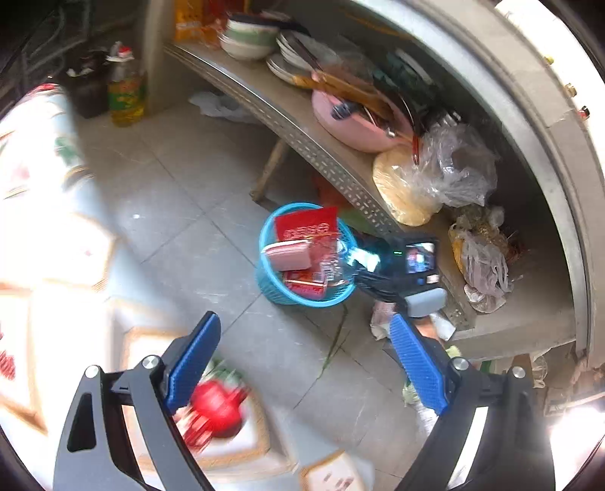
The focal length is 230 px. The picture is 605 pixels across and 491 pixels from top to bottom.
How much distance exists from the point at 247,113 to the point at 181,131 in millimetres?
274

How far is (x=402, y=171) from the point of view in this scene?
0.41 metres

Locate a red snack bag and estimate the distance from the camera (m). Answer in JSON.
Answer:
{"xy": [306, 224], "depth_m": 0.482}

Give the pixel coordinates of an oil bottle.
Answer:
[125,94]

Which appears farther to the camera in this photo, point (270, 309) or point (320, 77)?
point (270, 309)

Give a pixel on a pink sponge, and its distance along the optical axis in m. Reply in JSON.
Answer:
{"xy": [289, 255], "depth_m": 0.445}

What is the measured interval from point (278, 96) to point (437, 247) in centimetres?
46.4

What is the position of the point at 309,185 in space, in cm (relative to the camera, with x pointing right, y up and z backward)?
(2.7, 26.8, -87.4)

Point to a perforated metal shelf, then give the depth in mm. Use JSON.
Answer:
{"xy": [303, 139], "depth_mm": 449}

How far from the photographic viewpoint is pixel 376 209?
0.46 metres

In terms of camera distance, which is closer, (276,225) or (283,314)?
(276,225)

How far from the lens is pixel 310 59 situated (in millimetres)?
368

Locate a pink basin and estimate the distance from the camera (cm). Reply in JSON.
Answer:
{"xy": [356, 124], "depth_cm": 39.0}

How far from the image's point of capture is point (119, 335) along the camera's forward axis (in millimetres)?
114

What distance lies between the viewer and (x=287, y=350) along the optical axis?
0.63 metres

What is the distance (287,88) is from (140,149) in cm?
56.6

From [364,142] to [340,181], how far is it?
0.10 meters

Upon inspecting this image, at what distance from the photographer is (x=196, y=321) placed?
1.808ft

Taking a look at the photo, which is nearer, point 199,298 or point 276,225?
point 276,225

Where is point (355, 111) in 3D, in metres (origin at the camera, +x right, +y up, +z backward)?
(0.094, 0.256, -0.352)

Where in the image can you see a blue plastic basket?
(272, 283)

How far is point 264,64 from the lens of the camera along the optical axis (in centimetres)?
49.0

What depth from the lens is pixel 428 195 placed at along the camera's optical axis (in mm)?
380
